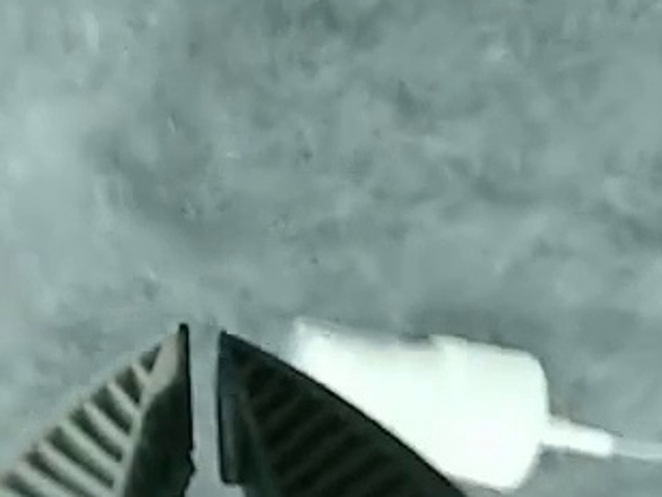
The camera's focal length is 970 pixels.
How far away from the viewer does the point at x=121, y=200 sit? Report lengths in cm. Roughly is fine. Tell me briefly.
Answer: In this image, the depth of the point at x=121, y=200 is roughly 16 cm.
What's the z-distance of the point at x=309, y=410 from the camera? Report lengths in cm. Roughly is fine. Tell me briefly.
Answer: The camera is separated from the point at x=309, y=410 by 12 cm.
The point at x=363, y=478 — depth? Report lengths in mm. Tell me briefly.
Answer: Relative to the camera, the point at x=363, y=478 sits at a depth of 105 mm.
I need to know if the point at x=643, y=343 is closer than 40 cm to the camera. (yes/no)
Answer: yes
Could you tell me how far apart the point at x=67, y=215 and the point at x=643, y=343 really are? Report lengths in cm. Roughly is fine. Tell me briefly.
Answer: Measured point to point, the point at x=67, y=215 and the point at x=643, y=343 are 10 cm apart.
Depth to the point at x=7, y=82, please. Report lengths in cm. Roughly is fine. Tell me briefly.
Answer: The point at x=7, y=82 lies at roughly 15 cm from the camera.
